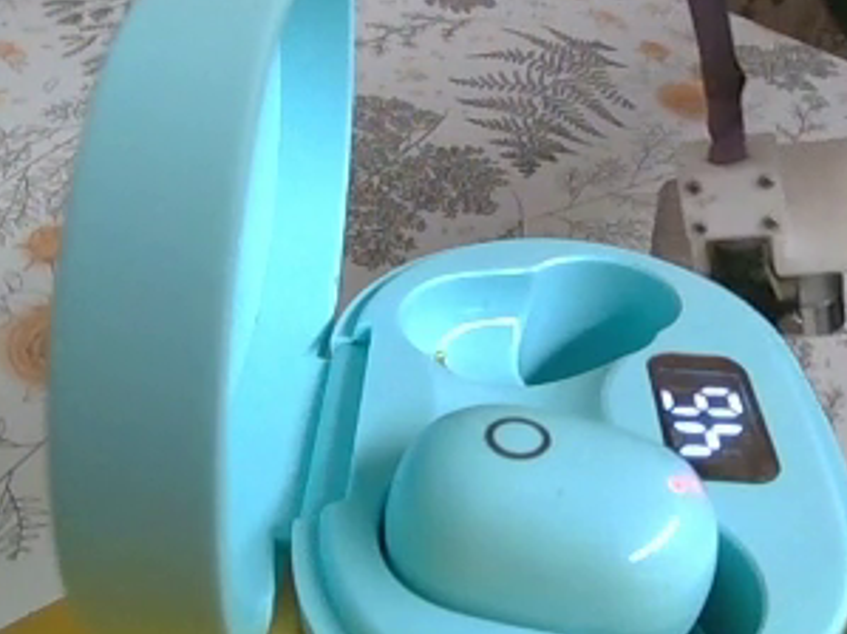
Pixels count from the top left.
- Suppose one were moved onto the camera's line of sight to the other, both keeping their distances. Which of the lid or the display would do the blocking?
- the lid
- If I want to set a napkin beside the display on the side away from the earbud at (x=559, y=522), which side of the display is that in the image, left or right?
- right
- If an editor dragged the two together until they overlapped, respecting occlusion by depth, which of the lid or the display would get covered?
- the display
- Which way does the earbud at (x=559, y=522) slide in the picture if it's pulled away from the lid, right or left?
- right
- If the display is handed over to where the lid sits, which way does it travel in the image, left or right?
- left
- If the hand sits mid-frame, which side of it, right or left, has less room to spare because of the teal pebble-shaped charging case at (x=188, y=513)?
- left
